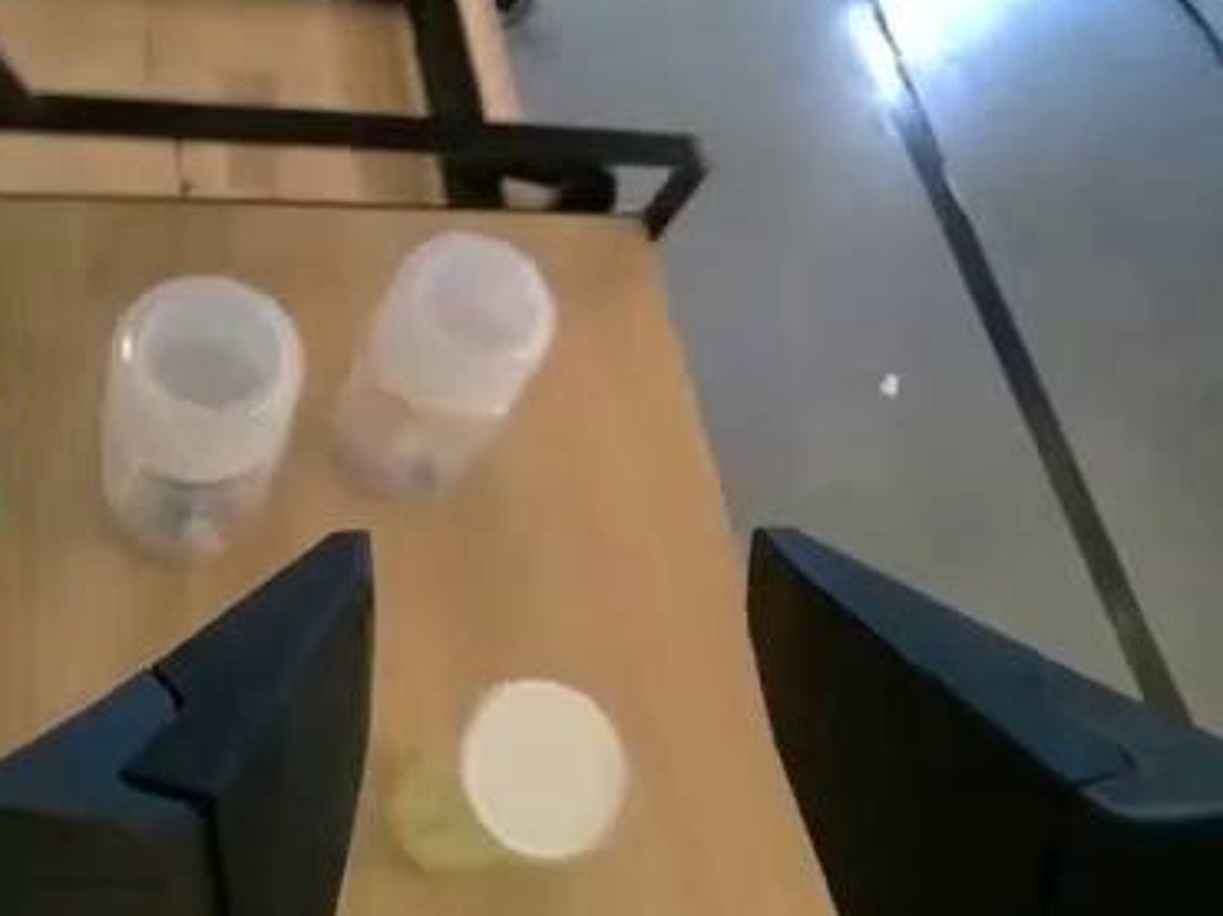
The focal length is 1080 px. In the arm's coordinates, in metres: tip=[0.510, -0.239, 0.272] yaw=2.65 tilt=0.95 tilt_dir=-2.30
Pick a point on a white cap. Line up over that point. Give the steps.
White cap: pixel (203, 388)
Spot straight below the gripper: (339, 800)
Offset right in the picture ≈ -0.038 m
Offset up in the picture ≈ 0.057 m
Picture right, in the arm's axes = (cos(yaw), sin(yaw)) = (cos(2.65), sin(2.65)) = (-0.882, 0.472)
Picture up, in the arm's axes = (-sin(yaw), cos(yaw)) = (-0.472, -0.882)
Move = offset right · picture right + offset up · picture up = -0.038 · (-0.882, 0.472) + 0.057 · (-0.472, -0.882) = (0.007, -0.068) m
Target = tip + move = (0.510, -0.239) + (0.007, -0.068) = (0.517, -0.307) m
Distance to move = √(0.007² + (-0.068)²) = 0.068 m
Already lined up (within 0.02 m)? 0.068 ≥ 0.02, so no
